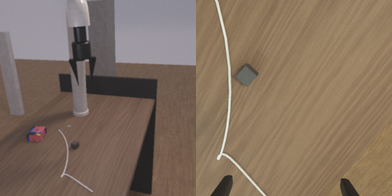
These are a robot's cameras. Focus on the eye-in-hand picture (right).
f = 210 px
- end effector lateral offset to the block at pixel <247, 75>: 0.069 metres to the left
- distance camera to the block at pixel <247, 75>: 0.347 metres
